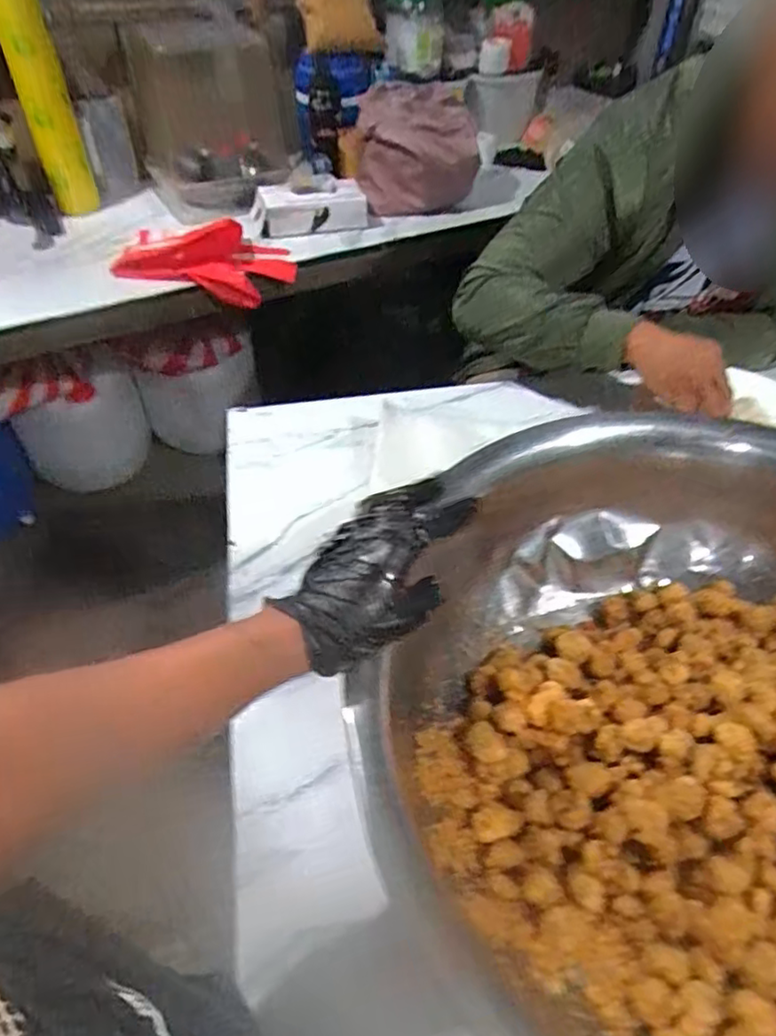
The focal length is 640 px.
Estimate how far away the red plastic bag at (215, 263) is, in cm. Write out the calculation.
Opposite edges: (131, 241), (294, 282)
Real size ~ 33.9 cm
Apparent size = sqrt((294 - 131)**2 + (282 - 241)**2) = 168 px
Depth = focal length * real size / apparent size = 640 * 33.9 / 168 = 129.1 cm
